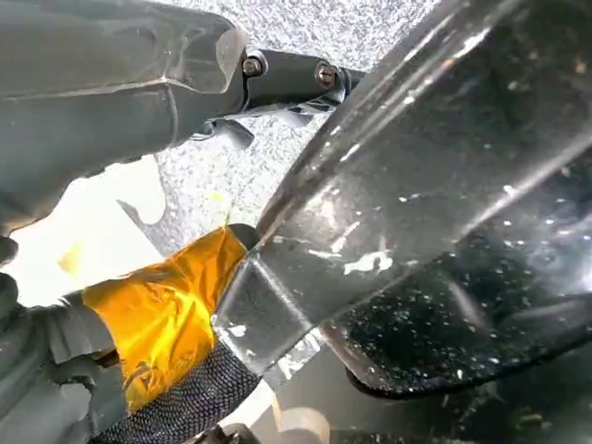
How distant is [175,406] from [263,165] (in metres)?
0.968

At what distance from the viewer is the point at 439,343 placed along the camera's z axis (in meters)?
0.056

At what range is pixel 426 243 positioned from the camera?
48mm

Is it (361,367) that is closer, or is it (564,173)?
(564,173)

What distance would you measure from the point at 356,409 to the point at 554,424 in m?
0.042

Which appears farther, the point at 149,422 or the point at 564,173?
the point at 149,422

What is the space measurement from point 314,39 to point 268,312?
727 millimetres

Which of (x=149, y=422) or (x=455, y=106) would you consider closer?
(x=455, y=106)

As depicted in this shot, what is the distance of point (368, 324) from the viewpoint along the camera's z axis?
0.207ft

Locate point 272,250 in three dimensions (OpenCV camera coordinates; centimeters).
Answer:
(-0.4, 0.4, 6.3)

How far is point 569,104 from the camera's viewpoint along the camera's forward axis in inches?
1.55

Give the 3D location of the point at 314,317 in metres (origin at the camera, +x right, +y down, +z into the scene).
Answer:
(0.003, 0.016, 0.065)

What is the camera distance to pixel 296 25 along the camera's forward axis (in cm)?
71.8

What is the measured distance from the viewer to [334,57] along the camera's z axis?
69.6 cm

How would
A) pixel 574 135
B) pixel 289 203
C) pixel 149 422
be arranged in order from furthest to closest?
pixel 149 422 > pixel 289 203 > pixel 574 135

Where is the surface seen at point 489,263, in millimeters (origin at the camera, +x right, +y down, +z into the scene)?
(24, 5, 48)

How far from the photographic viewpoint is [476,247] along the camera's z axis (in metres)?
0.048

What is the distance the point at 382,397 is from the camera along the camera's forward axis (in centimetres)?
7.2

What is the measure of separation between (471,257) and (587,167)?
0.052 feet

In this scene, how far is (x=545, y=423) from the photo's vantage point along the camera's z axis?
3.9cm

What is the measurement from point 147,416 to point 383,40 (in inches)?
25.98

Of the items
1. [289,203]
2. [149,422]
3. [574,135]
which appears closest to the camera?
[574,135]
